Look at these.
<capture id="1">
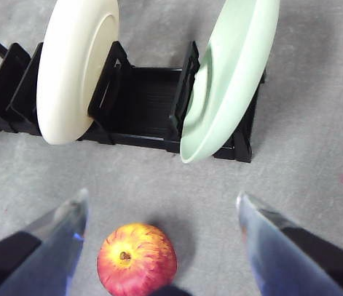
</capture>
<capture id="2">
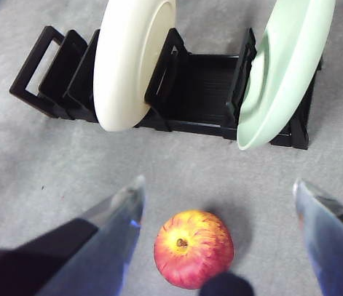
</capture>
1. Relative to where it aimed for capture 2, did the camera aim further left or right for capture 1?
right
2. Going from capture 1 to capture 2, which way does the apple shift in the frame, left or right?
right
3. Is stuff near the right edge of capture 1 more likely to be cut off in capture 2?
yes
